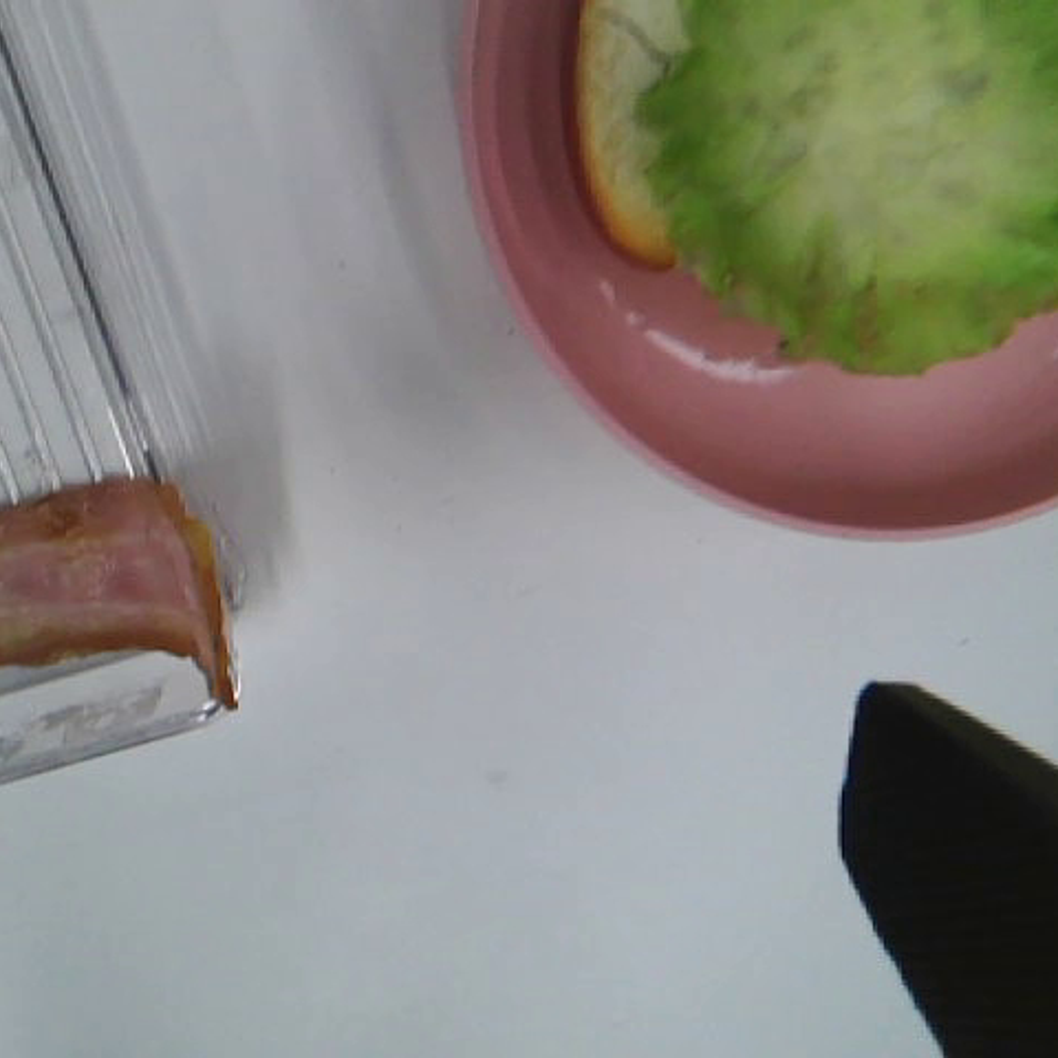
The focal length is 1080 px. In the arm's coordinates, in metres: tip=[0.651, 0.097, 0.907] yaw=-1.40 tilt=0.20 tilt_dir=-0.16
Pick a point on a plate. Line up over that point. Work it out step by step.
Plate: at (816, 472)
Going straight down, the gripper lands at: (361, 486)
Error right in the image ≈ 0.117 m
Error up in the image ≈ 0.007 m
Image right, in the arm's axes = (cos(yaw), sin(yaw)) = (cos(-1.40), sin(-1.40)) = (0.170, -0.985)
Image up, in the arm's axes = (-sin(yaw), cos(yaw)) = (0.985, 0.170)
Move = error right × image right + error up × image up = 0.117 × (0.170, -0.985) + 0.007 × (0.985, 0.170) = (0.027, -0.114) m
Goal = tip + move = (0.651, 0.097) + (0.027, -0.114) = (0.678, -0.017) m
Distance to move = √(0.027² + (-0.114)²) = 0.117 m
Lined up to begin with (within 0.02 m)? 0.117 ≥ 0.02, so no
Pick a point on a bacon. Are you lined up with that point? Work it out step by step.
Bacon: at (78, 578)
Going straight down, the gripper lands at: (361, 486)
Error right in the image ≈ -0.072 m
Error up in the image ≈ -0.023 m
Image right, in the arm's axes = (cos(yaw), sin(yaw)) = (cos(-1.40), sin(-1.40)) = (0.170, -0.985)
Image up, in the arm's axes = (-sin(yaw), cos(yaw)) = (0.985, 0.170)
Move = error right × image right + error up × image up = -0.072 × (0.170, -0.985) + (-0.023) × (0.985, 0.170) = (-0.035, 0.067) m
Goal = tip + move = (0.651, 0.097) + (-0.035, 0.067) = (0.616, 0.164) m
Distance to move = √((-0.035)² + 0.067²) = 0.076 m
Lined up (within 0.02 m)? 0.076 ≥ 0.02, so no
